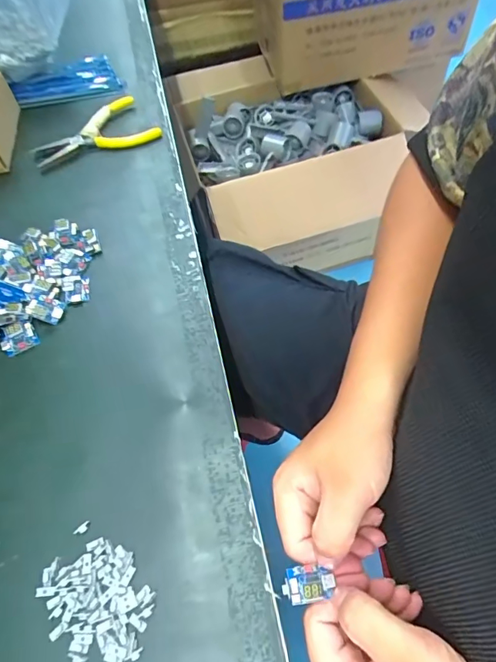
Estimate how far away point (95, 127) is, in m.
0.541
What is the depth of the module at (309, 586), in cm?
29.3
